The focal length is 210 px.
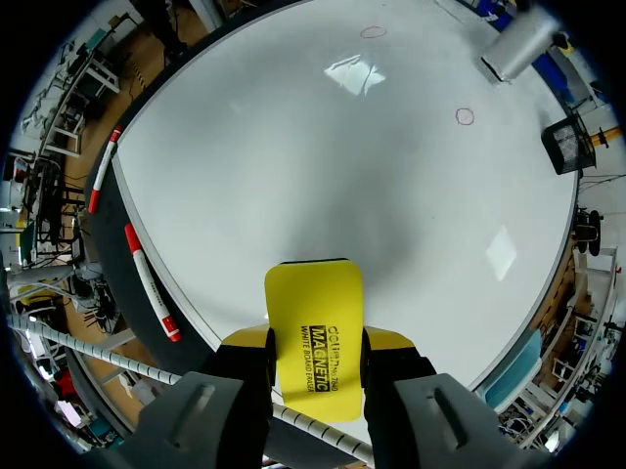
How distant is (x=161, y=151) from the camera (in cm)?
16.7

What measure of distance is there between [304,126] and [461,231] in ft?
0.552

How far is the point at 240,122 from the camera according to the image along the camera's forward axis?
0.163m

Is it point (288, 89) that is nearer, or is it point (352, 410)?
point (352, 410)

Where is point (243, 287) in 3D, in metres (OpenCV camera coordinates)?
(-0.063, 0.041, 0.162)

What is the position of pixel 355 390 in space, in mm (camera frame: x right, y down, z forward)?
(20, 80, 86)

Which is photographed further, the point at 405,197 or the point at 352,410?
the point at 405,197

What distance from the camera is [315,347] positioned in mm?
89

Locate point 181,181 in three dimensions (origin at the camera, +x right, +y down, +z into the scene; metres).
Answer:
(-0.135, -0.057, 0.165)

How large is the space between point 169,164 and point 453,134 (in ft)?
0.964

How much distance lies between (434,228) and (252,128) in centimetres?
18.4

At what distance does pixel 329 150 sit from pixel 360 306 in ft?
0.411

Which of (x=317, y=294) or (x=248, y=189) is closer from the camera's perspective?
(x=317, y=294)

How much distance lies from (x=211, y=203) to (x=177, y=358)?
0.613ft

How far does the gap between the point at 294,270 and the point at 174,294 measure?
157 mm

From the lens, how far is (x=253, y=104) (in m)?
0.163

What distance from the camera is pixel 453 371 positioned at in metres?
0.155

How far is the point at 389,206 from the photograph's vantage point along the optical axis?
158 mm

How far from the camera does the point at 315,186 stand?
16.0cm

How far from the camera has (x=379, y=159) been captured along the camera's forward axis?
0.519 feet

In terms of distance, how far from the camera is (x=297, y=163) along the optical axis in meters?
0.161
